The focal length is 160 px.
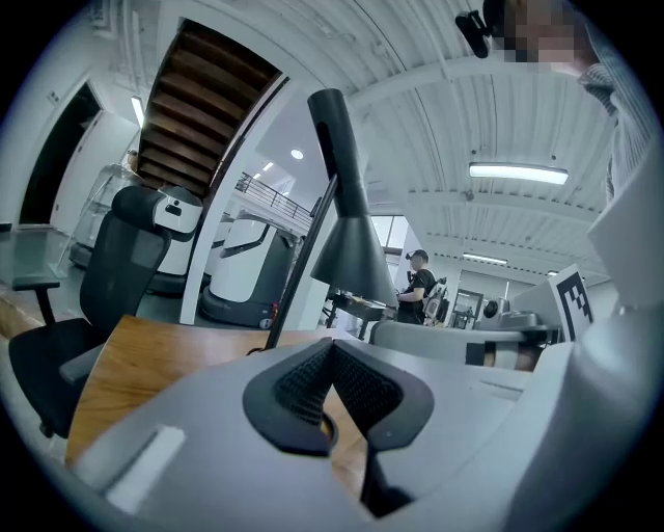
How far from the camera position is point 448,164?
1652 millimetres

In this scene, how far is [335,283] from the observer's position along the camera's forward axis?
0.181m

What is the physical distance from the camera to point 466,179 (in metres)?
1.713

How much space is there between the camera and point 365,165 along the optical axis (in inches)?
59.29

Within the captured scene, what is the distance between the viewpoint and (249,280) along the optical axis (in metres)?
1.311

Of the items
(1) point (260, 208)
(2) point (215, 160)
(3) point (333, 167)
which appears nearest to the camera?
(3) point (333, 167)

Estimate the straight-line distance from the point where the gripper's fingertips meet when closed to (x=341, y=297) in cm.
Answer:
171.0

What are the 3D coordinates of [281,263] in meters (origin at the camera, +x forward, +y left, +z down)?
(1.526, 0.509, -0.005)

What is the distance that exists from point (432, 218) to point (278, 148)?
229.29 inches

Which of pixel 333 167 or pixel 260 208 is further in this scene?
pixel 260 208

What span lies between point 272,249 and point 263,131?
1.034 meters

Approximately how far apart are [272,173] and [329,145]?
7.937m

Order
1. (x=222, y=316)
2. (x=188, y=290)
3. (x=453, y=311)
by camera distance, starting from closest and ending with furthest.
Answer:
(x=188, y=290), (x=222, y=316), (x=453, y=311)

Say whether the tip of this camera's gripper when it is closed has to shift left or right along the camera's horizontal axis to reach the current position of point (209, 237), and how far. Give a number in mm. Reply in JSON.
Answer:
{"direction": "left", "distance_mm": 847}

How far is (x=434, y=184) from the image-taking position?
2.164 meters

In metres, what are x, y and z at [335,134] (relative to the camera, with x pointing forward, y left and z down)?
(0.145, -0.003, -0.143)

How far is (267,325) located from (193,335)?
1.184 m

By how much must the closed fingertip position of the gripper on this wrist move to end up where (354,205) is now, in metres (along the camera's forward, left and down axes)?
(0.078, -0.019, -0.127)

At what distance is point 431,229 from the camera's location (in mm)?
3656

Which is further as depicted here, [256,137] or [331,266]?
[256,137]

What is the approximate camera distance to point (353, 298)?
5.644ft

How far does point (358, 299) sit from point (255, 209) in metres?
5.843

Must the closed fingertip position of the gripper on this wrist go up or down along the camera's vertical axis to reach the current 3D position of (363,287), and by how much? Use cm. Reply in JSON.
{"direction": "up", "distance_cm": 2.6}

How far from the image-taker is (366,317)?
4.956 feet

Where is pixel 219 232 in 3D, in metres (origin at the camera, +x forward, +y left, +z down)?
(1.820, 1.516, -0.425)

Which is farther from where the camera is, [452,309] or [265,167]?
[265,167]

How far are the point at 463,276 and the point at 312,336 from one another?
251.61 inches
